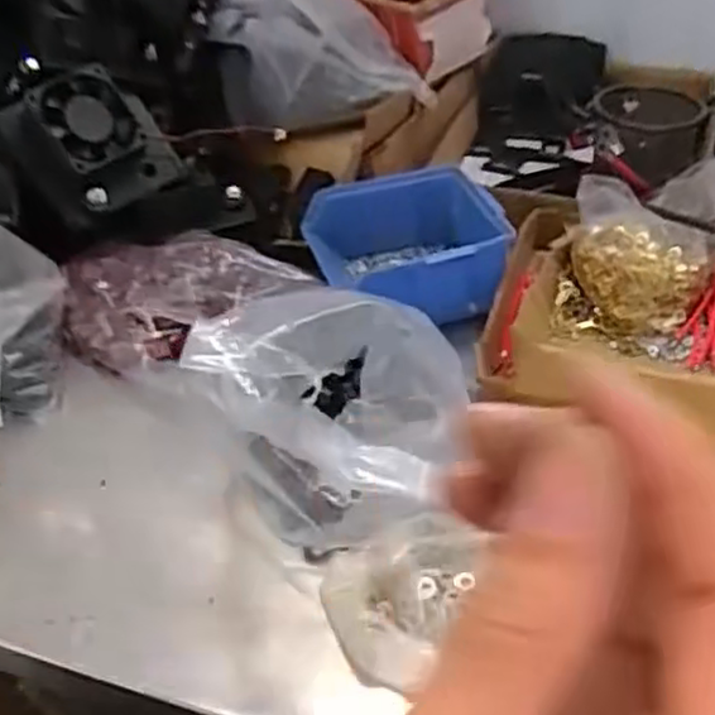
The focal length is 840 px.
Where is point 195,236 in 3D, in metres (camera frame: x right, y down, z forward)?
(-0.122, -0.088, 0.700)

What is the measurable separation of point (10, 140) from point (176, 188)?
115mm

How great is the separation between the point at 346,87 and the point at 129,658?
53.4 cm

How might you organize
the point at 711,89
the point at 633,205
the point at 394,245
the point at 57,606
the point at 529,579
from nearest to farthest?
the point at 529,579 → the point at 57,606 → the point at 633,205 → the point at 394,245 → the point at 711,89

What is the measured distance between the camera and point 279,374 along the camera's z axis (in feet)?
1.274

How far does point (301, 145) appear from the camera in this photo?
76.1 centimetres

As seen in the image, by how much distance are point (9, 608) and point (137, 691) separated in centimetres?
9.8

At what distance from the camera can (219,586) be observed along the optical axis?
470 mm

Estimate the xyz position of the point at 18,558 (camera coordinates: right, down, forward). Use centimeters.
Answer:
(-19.7, 12.1, 51.3)

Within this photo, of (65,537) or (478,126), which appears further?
(478,126)

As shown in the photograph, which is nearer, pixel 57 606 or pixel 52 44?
pixel 57 606

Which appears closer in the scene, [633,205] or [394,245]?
[633,205]

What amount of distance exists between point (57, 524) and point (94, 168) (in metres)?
0.275

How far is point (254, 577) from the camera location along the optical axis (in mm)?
471

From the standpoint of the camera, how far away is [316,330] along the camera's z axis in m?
0.526

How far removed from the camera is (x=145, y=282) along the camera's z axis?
669 millimetres

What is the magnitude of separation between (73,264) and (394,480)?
1.280ft

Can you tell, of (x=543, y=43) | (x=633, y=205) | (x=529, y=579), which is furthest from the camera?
(x=543, y=43)

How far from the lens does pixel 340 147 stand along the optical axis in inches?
30.23

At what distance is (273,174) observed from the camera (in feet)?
2.457

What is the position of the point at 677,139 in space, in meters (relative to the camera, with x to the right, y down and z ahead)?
(0.290, -0.194, 0.766)

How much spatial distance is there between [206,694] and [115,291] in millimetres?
348

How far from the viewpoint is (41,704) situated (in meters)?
0.871
